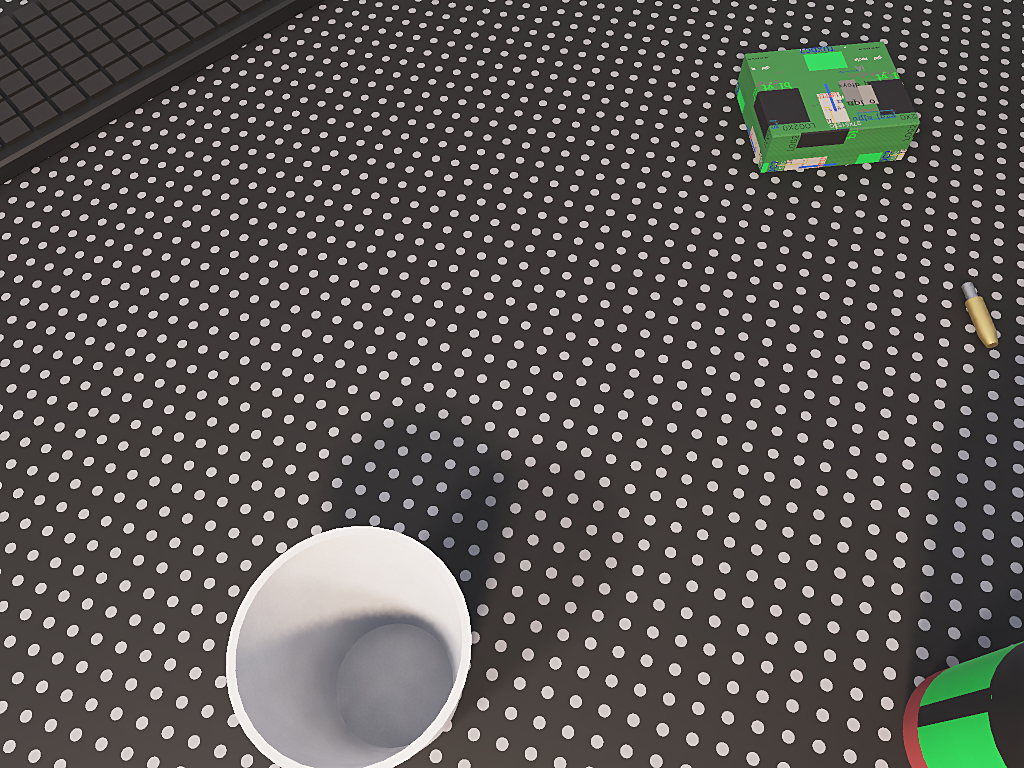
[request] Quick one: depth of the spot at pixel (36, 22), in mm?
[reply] 535
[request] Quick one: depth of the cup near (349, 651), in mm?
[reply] 349
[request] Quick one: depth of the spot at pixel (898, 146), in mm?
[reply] 464
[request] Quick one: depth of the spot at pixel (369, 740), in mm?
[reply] 331
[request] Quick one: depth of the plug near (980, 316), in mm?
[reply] 413
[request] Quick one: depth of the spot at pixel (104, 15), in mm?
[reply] 536
